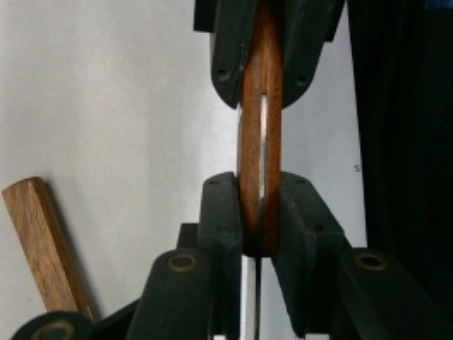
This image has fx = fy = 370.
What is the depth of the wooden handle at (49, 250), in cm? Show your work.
Actual span ≈ 1.5 cm
Opposite edges: (28, 259), (65, 245)
Apparent span = √((65 − 28)² + (259 − 245)²) = 40 px
Depth = focal length × actual span / apparent span = 370 × 1.5 / 40 = 13.9 cm
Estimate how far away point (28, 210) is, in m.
0.148
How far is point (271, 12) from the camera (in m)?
0.092
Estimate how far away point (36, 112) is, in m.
0.163
